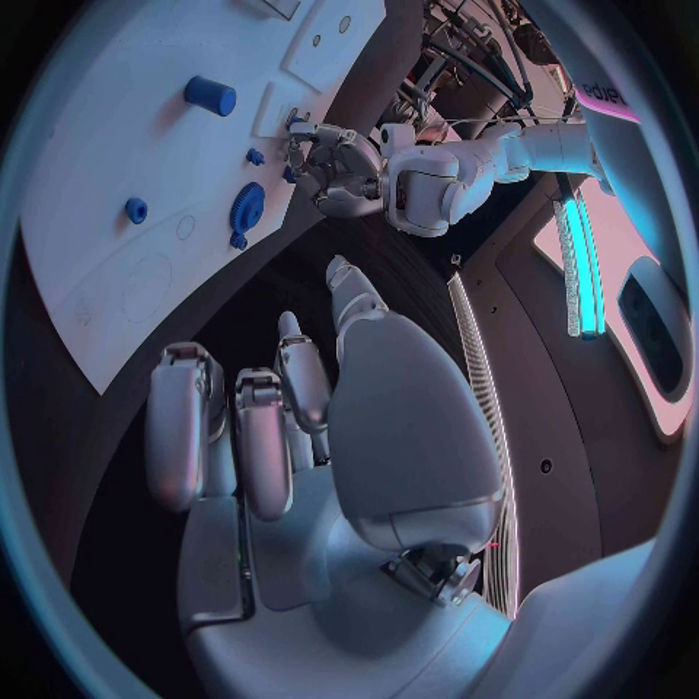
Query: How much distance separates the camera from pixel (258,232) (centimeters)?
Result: 30.5 centimeters
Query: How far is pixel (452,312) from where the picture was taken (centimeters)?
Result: 221.4 centimeters
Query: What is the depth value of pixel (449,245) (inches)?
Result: 92.4 inches
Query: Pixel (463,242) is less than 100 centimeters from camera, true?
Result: No
